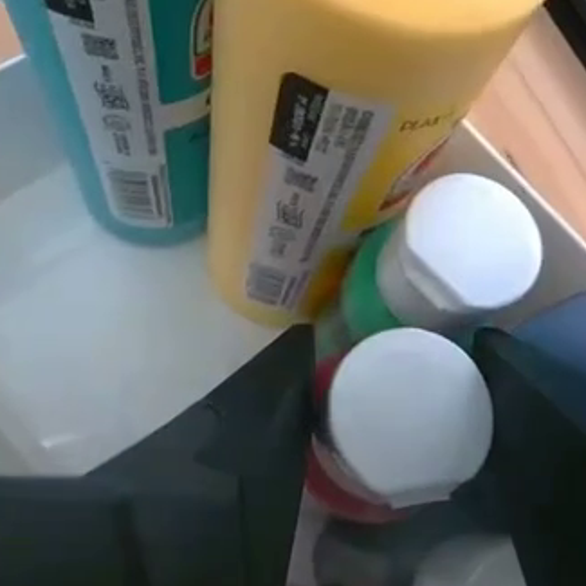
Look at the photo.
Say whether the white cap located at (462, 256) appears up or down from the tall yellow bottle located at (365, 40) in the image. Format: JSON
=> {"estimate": "down"}
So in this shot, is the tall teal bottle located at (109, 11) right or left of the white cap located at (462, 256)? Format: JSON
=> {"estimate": "left"}
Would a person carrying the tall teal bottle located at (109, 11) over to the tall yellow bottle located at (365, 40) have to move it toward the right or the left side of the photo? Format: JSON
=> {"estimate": "right"}
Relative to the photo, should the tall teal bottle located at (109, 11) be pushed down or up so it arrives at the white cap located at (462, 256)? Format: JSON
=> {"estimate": "down"}
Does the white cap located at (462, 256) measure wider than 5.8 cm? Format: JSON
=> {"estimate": false}
